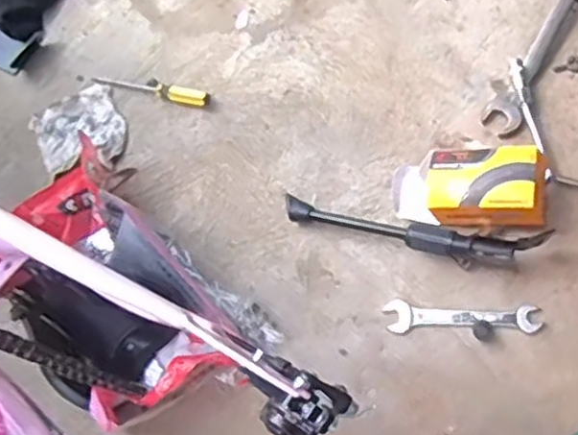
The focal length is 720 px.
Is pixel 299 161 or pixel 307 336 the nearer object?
pixel 307 336

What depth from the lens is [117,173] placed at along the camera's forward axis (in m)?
0.86

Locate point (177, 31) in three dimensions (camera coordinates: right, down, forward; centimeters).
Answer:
(-13.3, -23.0, 92.3)

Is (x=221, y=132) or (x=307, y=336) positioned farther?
(x=221, y=132)

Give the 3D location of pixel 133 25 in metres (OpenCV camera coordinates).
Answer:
(-0.190, -0.241, 0.948)

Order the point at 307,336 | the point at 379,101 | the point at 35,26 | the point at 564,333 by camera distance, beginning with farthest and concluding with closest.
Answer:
the point at 35,26 > the point at 379,101 > the point at 307,336 > the point at 564,333

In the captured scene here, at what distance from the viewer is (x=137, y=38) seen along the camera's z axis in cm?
93.6

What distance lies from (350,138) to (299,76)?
0.10m

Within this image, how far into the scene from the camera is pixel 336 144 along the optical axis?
81.0cm

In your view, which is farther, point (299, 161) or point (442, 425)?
point (299, 161)

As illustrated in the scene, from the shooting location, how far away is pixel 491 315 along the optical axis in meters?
0.69

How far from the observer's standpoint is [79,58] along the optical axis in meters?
0.96

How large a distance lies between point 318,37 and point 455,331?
1.276 feet

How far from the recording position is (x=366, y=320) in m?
0.73

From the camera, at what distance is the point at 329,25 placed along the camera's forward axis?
862 millimetres

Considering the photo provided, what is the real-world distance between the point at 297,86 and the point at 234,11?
0.14 m

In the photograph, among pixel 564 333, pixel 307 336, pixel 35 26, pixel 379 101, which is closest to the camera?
pixel 564 333

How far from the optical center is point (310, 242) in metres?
0.78

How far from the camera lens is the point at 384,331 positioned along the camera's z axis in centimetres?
71.0

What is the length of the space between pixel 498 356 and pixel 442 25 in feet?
1.29

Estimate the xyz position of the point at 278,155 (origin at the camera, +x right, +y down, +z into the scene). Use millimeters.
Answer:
(-9, -70, 823)

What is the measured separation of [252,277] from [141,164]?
20.0 centimetres

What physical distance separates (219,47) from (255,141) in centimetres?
14.2
